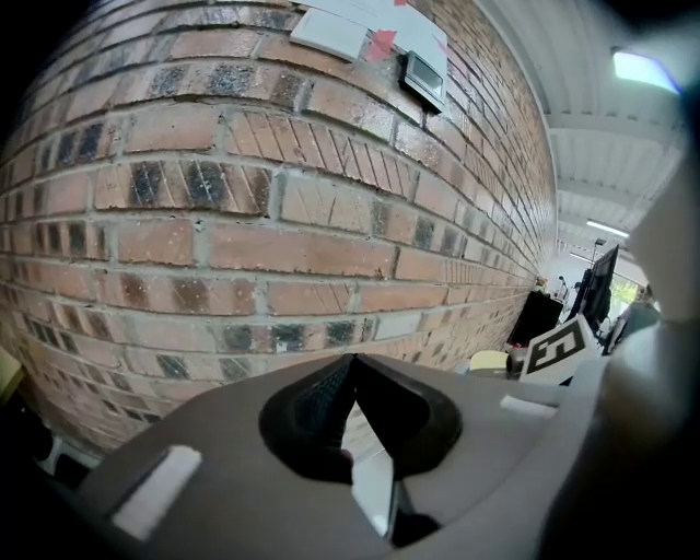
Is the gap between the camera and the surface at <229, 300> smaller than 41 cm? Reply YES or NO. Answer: YES
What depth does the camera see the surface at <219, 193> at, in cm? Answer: 12.6 cm
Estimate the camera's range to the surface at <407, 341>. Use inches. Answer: 13.6 in
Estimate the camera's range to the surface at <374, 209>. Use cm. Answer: 20.5 cm
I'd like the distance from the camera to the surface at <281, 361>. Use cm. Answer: 22.2 cm
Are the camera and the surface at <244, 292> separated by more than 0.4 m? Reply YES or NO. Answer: NO
